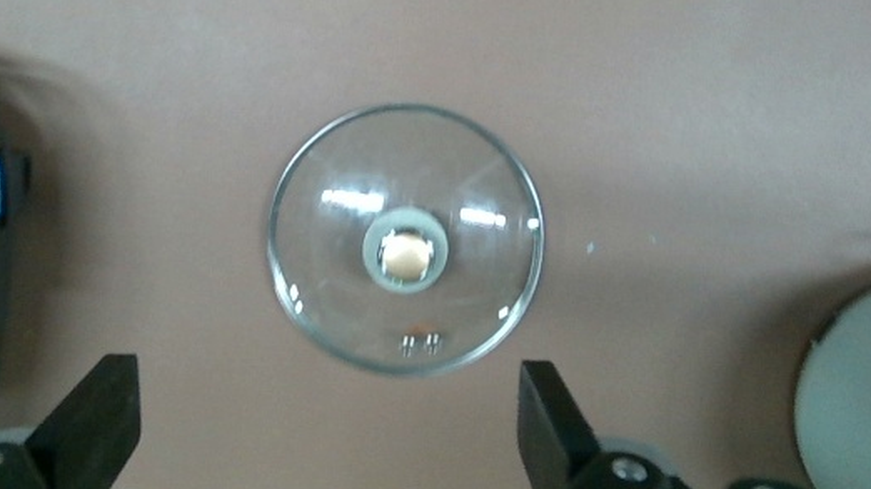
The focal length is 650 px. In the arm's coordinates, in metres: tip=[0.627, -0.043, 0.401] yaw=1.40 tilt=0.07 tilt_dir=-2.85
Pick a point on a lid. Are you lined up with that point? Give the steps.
Lid: pixel (407, 217)
Going straight down, the gripper lands at: (375, 210)
Error right in the image ~ 0.028 m
Error up in the image ~ -0.002 m
Image right, in the arm's axes = (cos(yaw), sin(yaw)) = (cos(1.40), sin(1.40)) = (0.170, 0.985)
Image up, in the arm's axes = (-sin(yaw), cos(yaw)) = (-0.985, 0.170)
Move = error right * image right + error up * image up = 0.028 * (0.170, 0.985) + (-0.002) * (-0.985, 0.170) = (0.007, 0.027) m
New position = tip + move = (0.627, -0.043) + (0.007, 0.027) = (0.634, -0.016) m
Length of the move = sqrt(0.007**2 + 0.027**2) = 0.028 m
Lined up (within 0.02 m)? 0.028 >= 0.02, so no
